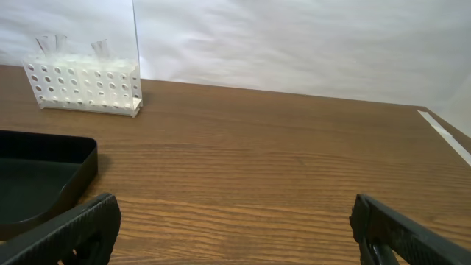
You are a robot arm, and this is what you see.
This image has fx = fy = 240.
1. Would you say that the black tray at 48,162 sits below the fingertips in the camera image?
no
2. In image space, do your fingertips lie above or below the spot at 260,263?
above
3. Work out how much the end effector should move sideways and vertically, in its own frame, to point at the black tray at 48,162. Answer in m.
left: 0.265, down: 0.119
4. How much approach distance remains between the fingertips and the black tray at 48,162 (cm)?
19.8
